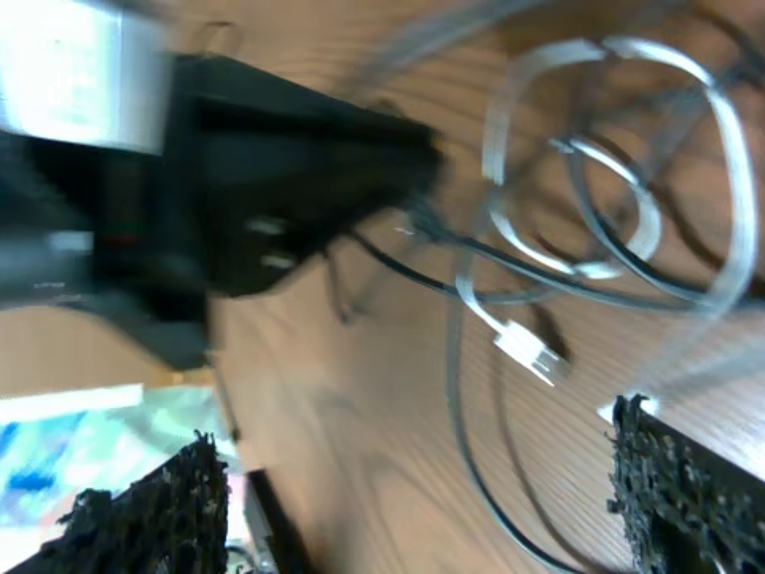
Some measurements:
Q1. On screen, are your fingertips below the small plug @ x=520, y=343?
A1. yes

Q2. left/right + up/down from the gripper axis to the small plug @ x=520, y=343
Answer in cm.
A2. 5.2 centimetres right / 4.7 centimetres down

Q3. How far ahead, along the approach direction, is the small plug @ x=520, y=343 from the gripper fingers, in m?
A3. 0.124 metres

